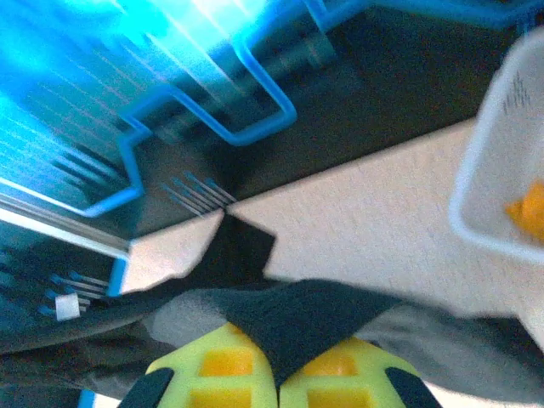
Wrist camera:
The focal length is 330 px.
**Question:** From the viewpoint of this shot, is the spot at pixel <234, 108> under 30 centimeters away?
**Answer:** no

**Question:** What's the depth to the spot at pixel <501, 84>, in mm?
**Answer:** 367 millimeters

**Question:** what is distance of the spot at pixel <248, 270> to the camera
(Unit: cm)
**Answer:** 60.2 centimeters

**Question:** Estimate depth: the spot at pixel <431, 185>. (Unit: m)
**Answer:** 0.478 meters

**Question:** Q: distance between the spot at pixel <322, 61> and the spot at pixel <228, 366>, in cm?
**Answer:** 40.8 centimeters

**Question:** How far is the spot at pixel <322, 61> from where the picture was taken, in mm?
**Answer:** 410 millimeters

